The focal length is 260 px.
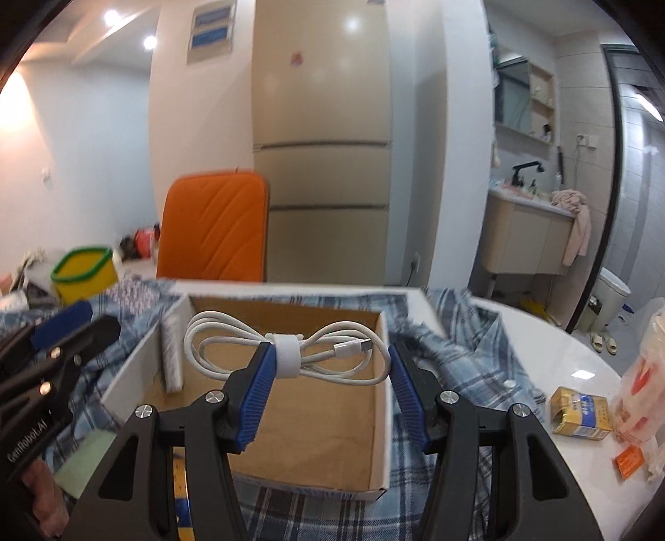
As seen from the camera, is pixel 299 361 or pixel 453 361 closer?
pixel 299 361

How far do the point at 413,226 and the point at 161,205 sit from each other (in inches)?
64.50

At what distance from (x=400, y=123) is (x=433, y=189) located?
0.501 m

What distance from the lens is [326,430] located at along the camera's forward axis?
0.186 metres

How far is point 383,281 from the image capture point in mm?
1093

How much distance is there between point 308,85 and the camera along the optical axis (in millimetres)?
713

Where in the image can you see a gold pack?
(580,412)

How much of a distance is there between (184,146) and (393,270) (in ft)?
5.198

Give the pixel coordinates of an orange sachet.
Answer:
[630, 460]

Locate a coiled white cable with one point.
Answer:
[287,352]

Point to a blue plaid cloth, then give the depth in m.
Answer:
(470, 354), 0.227 m

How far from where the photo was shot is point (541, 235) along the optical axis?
3.339 feet

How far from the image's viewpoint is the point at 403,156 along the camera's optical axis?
1312 millimetres

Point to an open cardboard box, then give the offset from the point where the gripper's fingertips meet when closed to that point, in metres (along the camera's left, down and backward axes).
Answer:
(287, 441), offset (0.037, 0.093, -0.045)

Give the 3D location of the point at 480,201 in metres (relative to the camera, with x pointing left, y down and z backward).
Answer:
(-0.671, -0.360, -0.975)

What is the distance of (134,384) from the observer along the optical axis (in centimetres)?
18.0

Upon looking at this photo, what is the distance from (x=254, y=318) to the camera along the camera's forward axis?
0.937ft

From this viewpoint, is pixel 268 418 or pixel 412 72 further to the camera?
pixel 412 72

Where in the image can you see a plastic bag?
(642, 375)

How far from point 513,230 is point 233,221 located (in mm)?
1237

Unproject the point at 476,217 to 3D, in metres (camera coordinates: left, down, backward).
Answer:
(-0.660, -0.289, -1.014)

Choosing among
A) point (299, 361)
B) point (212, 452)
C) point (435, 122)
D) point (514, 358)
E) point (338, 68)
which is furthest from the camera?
point (435, 122)

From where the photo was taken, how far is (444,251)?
1.099 meters
